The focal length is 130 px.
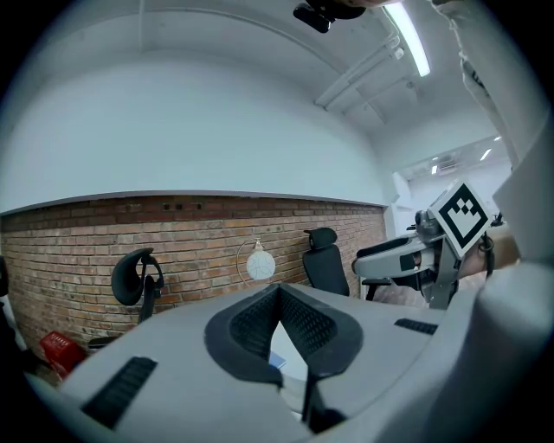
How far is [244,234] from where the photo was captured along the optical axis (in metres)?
0.840

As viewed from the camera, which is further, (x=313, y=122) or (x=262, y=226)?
(x=313, y=122)

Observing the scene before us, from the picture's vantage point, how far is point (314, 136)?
1171mm

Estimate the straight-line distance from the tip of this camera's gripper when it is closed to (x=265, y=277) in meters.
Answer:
0.474

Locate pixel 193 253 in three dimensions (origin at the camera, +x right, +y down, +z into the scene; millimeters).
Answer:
(-487, 183, 670)

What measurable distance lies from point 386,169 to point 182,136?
3.191 m

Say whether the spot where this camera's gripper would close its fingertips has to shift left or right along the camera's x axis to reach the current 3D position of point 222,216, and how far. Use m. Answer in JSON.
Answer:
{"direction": "left", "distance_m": 0.352}

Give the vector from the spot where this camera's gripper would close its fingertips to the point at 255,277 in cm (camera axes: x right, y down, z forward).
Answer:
(-10.3, 19.0, 42.8)

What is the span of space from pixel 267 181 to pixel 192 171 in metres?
0.447

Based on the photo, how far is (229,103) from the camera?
2.443 feet

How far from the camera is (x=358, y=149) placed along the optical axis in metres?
1.745

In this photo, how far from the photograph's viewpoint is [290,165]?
93.8cm

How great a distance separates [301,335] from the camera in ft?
0.242

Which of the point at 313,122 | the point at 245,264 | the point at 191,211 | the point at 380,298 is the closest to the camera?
the point at 191,211

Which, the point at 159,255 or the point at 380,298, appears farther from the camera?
the point at 380,298

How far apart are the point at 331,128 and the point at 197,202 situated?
68.80 inches

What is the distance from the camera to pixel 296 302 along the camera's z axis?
82 millimetres

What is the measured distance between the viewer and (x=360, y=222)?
1.630 m

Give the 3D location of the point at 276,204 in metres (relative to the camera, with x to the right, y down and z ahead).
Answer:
(-0.009, -0.129, 0.990)

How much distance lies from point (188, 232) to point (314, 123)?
1.579 m

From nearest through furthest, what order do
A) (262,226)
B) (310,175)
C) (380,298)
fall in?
(262,226)
(310,175)
(380,298)

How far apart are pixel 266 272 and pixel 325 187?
912mm

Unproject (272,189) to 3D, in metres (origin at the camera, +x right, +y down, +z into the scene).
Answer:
(-0.036, -0.211, 0.830)

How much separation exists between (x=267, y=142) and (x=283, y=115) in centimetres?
43.3

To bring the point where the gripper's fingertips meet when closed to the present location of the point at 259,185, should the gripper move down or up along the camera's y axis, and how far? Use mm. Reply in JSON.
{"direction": "up", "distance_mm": 276}

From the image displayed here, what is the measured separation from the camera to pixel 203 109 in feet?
2.117

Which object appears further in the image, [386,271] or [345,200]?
[345,200]
